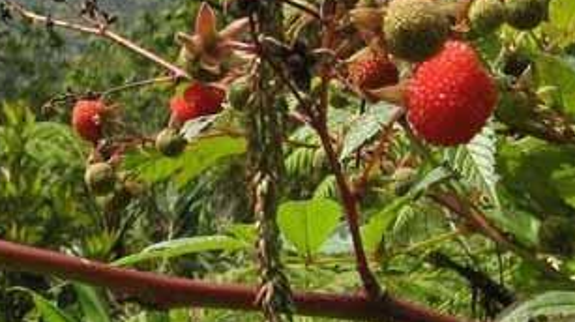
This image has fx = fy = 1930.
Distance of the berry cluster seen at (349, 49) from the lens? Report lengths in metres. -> 0.389 metres.
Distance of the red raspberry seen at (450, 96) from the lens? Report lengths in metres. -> 0.361 metres.
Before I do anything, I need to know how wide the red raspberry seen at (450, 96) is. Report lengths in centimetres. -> 1.7 centimetres.
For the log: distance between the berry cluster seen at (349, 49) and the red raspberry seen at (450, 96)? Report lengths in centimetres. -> 3.5 centimetres.
